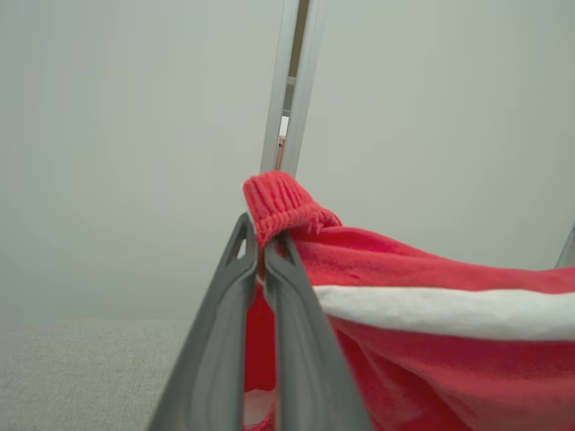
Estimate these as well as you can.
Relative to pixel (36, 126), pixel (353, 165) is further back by 211 mm.
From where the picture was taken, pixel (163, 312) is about 697 mm away.
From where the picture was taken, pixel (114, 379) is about 302 mm away.
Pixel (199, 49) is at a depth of 541 mm.
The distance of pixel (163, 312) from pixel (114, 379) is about 415 mm.
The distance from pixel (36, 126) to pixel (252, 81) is 437 mm.
